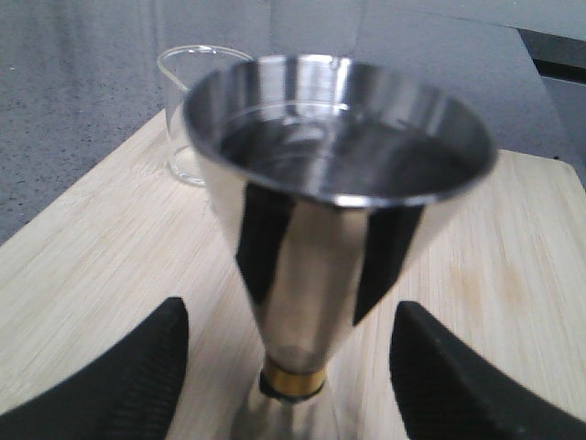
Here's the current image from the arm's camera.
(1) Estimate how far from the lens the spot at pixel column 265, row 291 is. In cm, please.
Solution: 8.8 centimeters.
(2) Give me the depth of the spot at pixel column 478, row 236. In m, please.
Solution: 0.251 meters.
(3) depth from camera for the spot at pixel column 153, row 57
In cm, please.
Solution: 42.5 centimeters.
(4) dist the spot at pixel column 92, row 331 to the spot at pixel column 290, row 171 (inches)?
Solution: 4.5 inches.
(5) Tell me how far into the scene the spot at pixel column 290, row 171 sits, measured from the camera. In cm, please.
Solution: 10.4 centimeters.
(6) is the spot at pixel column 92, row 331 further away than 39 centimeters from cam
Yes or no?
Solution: No.
